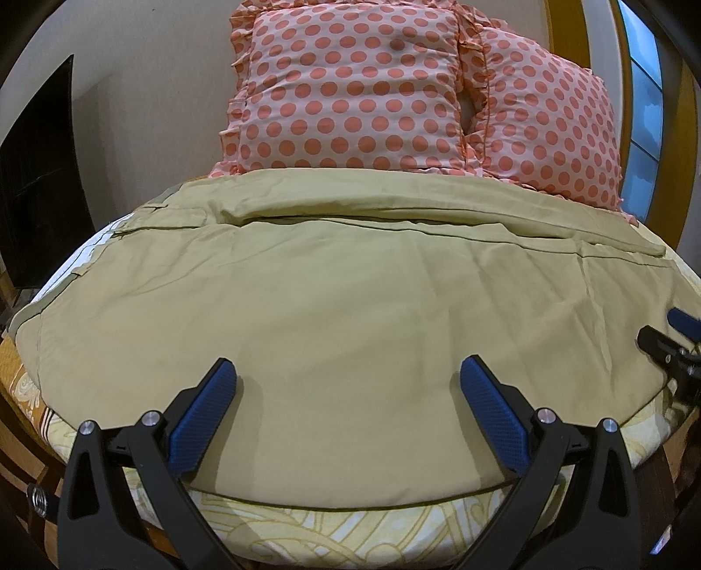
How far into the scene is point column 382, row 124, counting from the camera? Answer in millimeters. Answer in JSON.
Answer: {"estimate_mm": 382}
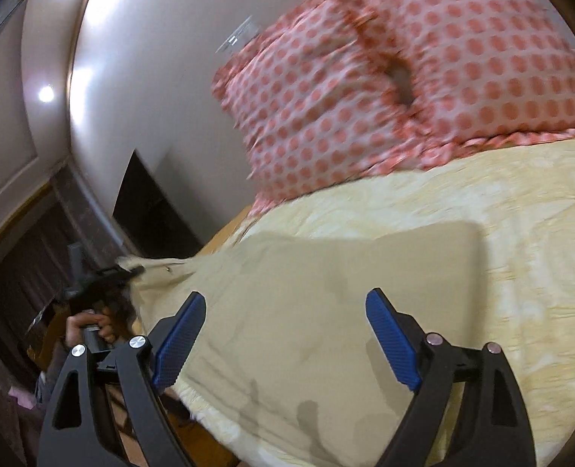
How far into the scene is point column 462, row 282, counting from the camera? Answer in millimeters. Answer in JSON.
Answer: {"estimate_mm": 141}
